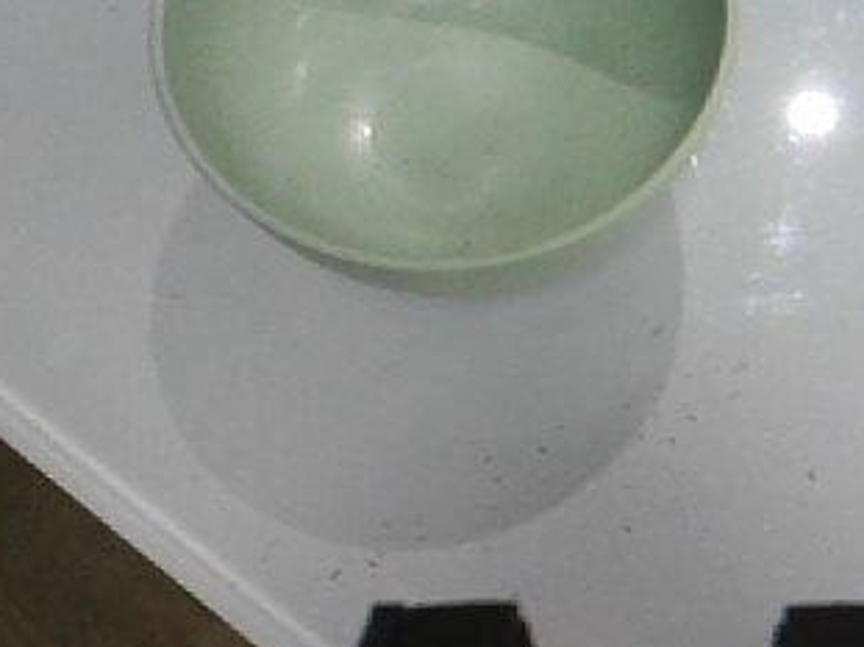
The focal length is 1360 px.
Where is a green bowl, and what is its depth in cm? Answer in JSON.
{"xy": [443, 15], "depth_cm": 37.2}
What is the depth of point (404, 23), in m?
0.37
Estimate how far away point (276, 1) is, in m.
0.34
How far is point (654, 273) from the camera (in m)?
0.36
